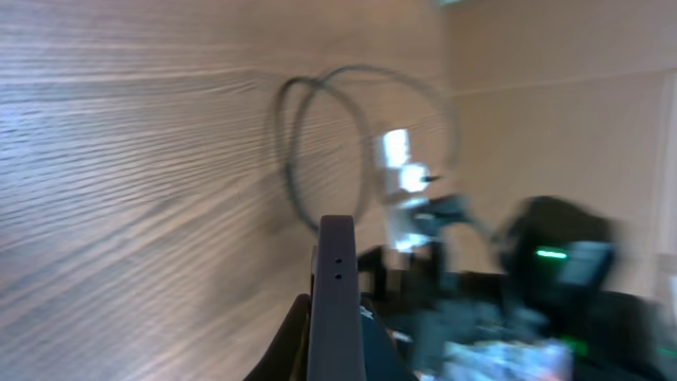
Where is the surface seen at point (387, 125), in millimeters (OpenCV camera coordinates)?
(83, -113, 594)

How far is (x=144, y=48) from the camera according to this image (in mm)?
262

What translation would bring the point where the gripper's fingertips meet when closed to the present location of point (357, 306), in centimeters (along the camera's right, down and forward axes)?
(0.5, -0.8, -1.8)

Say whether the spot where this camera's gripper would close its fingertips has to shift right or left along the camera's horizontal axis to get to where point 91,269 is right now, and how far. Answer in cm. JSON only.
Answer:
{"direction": "left", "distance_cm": 17.1}

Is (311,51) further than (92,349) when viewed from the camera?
Yes

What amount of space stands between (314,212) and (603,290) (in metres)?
0.295

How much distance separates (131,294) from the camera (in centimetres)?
25.8

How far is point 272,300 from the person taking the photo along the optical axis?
1.240 feet

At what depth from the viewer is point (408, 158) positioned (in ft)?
2.190

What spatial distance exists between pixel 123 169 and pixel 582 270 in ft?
1.094

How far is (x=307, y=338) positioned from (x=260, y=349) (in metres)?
0.335

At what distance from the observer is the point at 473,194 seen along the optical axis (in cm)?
90.6

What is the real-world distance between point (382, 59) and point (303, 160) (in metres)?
0.269

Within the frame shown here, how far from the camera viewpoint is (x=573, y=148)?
29.53 inches

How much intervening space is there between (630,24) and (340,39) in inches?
23.17

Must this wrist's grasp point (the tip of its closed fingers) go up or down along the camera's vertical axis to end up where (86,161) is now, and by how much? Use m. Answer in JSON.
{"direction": "up", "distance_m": 0.054}

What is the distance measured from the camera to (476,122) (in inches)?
33.57

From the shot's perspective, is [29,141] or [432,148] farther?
[432,148]

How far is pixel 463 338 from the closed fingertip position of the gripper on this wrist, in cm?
20.3

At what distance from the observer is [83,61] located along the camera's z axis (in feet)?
0.754

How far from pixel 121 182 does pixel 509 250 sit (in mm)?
295

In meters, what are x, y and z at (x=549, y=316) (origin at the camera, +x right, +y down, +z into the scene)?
(0.160, 0.096, 0.259)

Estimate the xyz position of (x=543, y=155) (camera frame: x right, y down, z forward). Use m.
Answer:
(0.469, -0.083, 0.787)

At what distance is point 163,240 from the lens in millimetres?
277

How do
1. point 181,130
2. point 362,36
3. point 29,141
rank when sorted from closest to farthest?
1. point 29,141
2. point 181,130
3. point 362,36

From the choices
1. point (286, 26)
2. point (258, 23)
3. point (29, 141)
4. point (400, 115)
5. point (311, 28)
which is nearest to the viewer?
point (29, 141)

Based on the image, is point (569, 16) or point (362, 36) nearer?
point (362, 36)
